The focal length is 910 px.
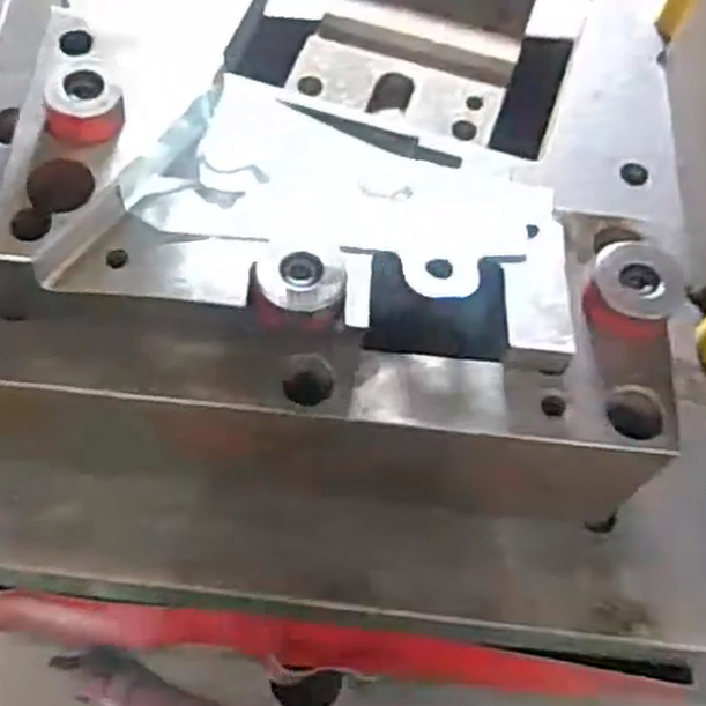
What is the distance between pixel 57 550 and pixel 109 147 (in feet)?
0.797

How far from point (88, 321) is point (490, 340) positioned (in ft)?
0.683

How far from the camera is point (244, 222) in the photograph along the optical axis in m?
0.469

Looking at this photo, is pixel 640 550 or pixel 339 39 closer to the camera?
pixel 640 550

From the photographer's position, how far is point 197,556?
0.539m

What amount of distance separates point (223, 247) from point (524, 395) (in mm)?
166

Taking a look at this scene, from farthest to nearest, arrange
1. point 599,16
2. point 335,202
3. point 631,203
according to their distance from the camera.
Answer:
point 599,16
point 631,203
point 335,202

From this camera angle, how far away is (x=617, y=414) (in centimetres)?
47.0

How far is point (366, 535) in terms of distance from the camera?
54.5 cm

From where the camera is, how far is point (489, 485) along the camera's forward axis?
0.546m

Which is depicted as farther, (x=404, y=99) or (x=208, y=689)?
(x=404, y=99)

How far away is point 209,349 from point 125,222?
7.8 cm

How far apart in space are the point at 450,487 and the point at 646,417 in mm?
118

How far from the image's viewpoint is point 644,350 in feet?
1.603

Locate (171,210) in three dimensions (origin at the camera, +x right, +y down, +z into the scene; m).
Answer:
(-0.093, -0.072, 0.462)

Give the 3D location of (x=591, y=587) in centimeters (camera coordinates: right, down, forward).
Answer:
(13.4, 13.6, 54.7)

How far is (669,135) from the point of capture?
0.708m

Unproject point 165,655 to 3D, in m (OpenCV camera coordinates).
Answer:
(-0.124, 0.202, 0.586)

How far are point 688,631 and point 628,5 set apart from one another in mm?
485

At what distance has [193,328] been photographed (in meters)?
0.485

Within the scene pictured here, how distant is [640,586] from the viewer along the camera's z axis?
1.794 feet

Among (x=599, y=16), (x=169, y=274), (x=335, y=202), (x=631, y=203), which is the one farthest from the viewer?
(x=599, y=16)

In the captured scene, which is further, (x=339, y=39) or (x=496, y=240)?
(x=339, y=39)
